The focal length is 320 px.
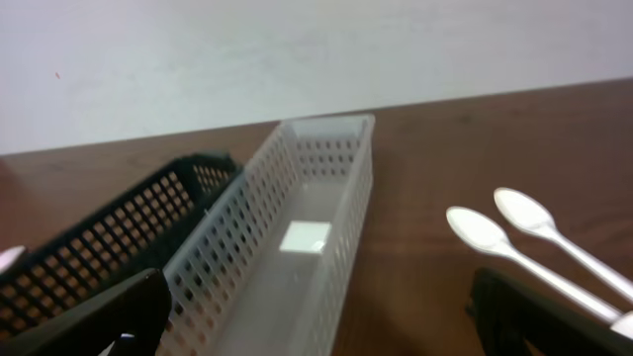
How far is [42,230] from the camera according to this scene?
512 millimetres

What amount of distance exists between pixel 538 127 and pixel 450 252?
0.861 ft

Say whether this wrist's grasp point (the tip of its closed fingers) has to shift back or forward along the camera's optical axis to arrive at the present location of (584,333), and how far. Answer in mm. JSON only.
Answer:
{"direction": "back", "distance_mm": 37}

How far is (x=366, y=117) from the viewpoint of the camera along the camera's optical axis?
0.36m

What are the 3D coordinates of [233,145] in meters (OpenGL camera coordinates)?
(-0.150, 0.058, -0.603)

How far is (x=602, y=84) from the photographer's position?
1.597ft

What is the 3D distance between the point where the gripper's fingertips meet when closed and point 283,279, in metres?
0.24

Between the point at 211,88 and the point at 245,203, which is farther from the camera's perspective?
the point at 211,88

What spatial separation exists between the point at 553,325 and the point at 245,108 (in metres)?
0.62

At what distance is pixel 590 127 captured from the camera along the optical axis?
16.16 inches

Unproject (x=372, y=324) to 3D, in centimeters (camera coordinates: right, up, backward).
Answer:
(4.9, -12.3, -26.5)

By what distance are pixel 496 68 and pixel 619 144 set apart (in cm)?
19.6

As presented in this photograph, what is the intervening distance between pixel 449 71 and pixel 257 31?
12.72 inches

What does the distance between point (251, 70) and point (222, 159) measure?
0.28 meters

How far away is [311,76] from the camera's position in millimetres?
567

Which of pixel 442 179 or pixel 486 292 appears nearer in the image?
pixel 486 292

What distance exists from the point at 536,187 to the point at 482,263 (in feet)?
0.42

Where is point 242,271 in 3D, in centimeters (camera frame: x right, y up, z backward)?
(-7.3, -9.7, -32.9)

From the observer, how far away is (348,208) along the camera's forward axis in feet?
0.91

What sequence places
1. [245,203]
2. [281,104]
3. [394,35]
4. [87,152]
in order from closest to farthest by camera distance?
[245,203] < [394,35] < [281,104] < [87,152]

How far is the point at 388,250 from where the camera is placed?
0.32 meters

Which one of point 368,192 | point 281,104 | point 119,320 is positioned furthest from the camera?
point 281,104

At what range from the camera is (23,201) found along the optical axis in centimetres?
62.2

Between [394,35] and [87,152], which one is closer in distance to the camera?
[394,35]

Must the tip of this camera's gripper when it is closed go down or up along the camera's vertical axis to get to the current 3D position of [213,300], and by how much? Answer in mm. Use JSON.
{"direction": "down", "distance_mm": 77}

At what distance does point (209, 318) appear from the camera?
0.938ft

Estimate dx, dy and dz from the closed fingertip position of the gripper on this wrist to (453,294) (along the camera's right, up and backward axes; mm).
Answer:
(119, -65, -176)
